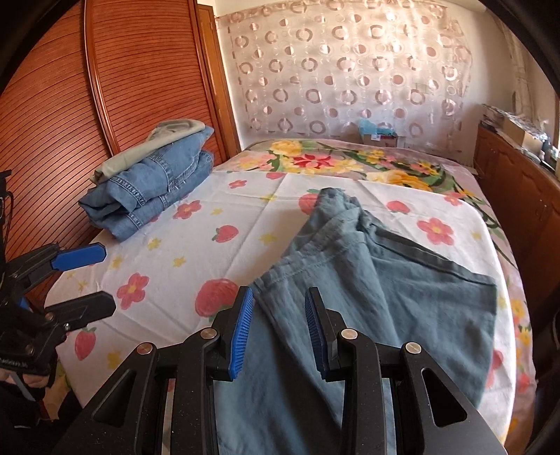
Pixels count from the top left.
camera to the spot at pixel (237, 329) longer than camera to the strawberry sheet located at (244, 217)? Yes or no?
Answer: no
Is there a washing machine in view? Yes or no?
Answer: no
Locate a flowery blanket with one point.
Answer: (350, 161)
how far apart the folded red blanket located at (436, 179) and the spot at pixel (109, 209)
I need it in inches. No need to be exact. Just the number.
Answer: folded red blanket not found
